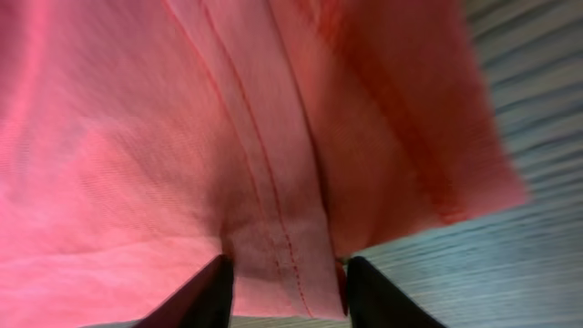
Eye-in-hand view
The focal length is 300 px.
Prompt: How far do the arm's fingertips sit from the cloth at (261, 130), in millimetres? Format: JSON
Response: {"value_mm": 47}

